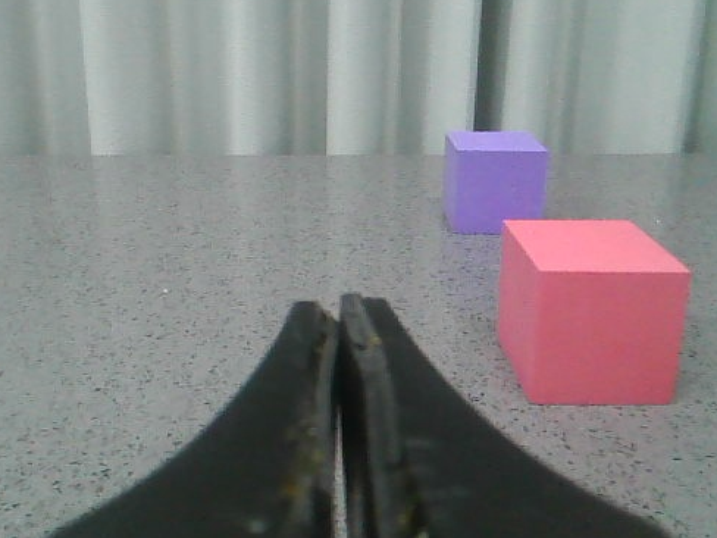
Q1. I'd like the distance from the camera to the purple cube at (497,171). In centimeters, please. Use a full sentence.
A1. The purple cube at (497,171) has a depth from the camera of 48.1 centimeters.

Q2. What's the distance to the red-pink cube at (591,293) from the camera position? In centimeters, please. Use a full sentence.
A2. Seen from the camera, the red-pink cube at (591,293) lies at a depth of 28.7 centimeters.

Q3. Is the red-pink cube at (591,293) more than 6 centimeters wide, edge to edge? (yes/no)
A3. yes

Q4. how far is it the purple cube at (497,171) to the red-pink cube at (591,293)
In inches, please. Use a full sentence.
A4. Going straight from the purple cube at (497,171) to the red-pink cube at (591,293) covers 7.9 inches.

